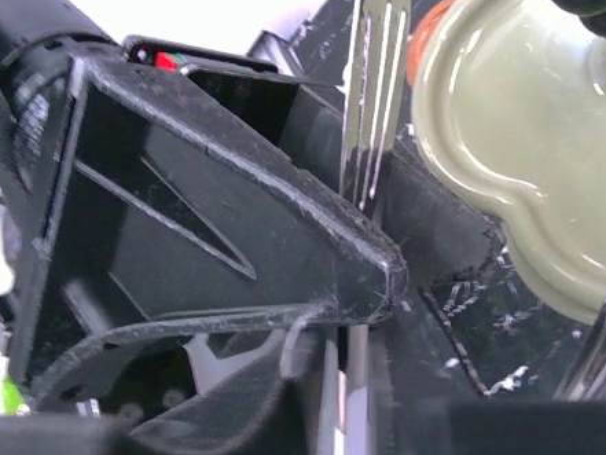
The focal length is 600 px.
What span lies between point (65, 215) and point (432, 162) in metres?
0.169

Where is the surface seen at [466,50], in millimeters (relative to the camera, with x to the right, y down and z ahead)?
(77, -84, 276)

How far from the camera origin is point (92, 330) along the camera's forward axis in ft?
0.498

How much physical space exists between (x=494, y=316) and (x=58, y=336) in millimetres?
419

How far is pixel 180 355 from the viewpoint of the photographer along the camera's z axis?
0.236m

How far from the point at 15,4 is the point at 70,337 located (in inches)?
4.62

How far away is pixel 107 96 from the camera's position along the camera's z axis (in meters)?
0.131

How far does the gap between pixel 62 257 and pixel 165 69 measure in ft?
0.170

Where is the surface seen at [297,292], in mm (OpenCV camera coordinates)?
(-1, 13, 116)

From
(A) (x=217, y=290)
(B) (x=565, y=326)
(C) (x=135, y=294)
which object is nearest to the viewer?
(A) (x=217, y=290)

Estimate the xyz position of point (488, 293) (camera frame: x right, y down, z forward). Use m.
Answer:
(0.166, 0.059, 0.516)

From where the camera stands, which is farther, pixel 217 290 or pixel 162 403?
pixel 162 403

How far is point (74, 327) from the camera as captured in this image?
16.2 cm

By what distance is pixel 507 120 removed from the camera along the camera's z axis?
25.5cm

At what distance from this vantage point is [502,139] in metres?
0.255

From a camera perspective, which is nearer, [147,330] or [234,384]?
[234,384]

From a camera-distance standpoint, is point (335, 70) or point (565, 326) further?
point (335, 70)

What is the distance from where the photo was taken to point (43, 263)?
0.501ft

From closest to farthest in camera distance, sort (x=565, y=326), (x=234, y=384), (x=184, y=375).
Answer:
(x=234, y=384) → (x=184, y=375) → (x=565, y=326)

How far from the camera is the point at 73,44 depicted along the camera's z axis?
0.655ft

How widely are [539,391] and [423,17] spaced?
39.7cm

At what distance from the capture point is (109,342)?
15.1cm

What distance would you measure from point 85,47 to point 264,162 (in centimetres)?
11.1
